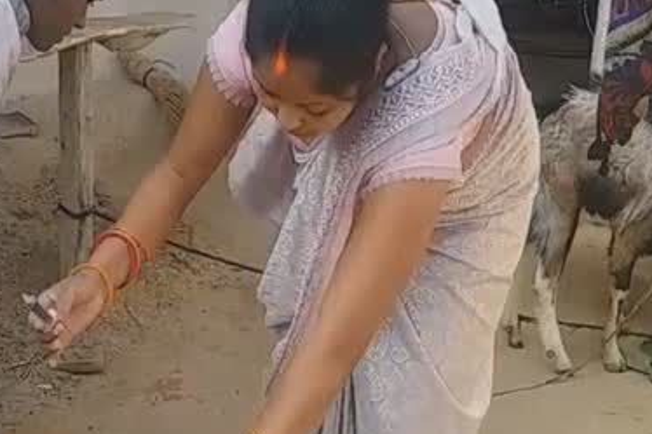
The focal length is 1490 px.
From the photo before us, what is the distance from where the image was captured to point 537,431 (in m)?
4.22

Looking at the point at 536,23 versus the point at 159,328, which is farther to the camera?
the point at 536,23

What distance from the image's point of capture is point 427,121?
88.9 inches

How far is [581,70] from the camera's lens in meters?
7.83

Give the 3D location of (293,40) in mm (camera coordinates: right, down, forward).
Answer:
(-44, -242, 2050)

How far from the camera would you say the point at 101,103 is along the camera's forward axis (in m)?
5.63

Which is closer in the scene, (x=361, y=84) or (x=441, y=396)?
(x=361, y=84)

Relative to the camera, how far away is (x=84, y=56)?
4.50m

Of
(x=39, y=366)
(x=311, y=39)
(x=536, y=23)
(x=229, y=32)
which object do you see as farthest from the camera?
(x=536, y=23)

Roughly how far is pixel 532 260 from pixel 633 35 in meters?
0.83

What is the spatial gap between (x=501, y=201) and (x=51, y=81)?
3.42 meters

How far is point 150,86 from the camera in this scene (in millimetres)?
5670

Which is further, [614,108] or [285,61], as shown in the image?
[614,108]

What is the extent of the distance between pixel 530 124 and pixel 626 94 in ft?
7.98

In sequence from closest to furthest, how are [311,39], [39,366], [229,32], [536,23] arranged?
[311,39] < [229,32] < [39,366] < [536,23]

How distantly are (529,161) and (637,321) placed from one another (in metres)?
2.57

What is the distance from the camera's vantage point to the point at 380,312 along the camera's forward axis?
2219 millimetres

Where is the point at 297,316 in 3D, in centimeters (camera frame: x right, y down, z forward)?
(-5, 17, 261)

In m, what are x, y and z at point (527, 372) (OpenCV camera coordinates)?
(0.61, 0.47, 4.59)

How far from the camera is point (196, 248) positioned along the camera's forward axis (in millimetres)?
5136

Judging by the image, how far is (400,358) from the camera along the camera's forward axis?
260cm

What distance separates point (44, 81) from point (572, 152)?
6.79 feet

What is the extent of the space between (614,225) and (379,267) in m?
2.72
